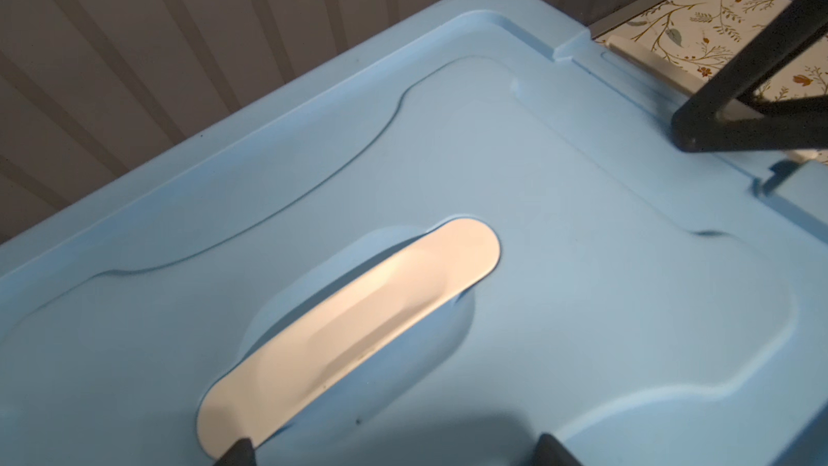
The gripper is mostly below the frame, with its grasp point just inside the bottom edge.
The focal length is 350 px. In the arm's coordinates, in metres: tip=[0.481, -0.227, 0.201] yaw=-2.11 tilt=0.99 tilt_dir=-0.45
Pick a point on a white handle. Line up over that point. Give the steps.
White handle: at (366, 314)
Spot straight below the gripper: (392, 459)
Offset right in the image ≈ -0.008 m
Offset up in the image ≈ 0.041 m
Image right, in the arm's axes = (cos(yaw), sin(yaw)) = (cos(-2.11), sin(-2.11)) = (-0.513, -0.858)
Image up, in the arm's axes = (-sin(yaw), cos(yaw)) = (0.858, -0.513)
Move = offset right × image right + offset up × image up = -0.008 × (-0.513, -0.858) + 0.041 × (0.858, -0.513) = (0.039, -0.014) m
Goal = tip + move = (0.481, -0.227) + (0.039, -0.014) = (0.520, -0.241) m
Distance to move = √(0.039² + (-0.014)²) = 0.041 m
Lined up before moving (within 0.02 m)? 0.041 ≥ 0.02, so no
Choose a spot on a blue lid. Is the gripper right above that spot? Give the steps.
Blue lid: at (669, 327)
Spot straight below the gripper: (392, 459)
Offset right in the image ≈ 0.085 m
Offset up in the image ≈ 0.032 m
Image right, in the arm's axes = (cos(yaw), sin(yaw)) = (cos(-2.11), sin(-2.11)) = (-0.513, -0.858)
Image up, in the arm's axes = (-sin(yaw), cos(yaw)) = (0.858, -0.513)
Move = offset right × image right + offset up × image up = 0.085 × (-0.513, -0.858) + 0.032 × (0.858, -0.513) = (-0.016, -0.089) m
Goal = tip + move = (0.481, -0.227) + (-0.016, -0.089) = (0.465, -0.316) m
Distance to move = √((-0.016)² + (-0.089)²) = 0.090 m
Lined up (within 0.02 m)? 0.090 ≥ 0.02, so no
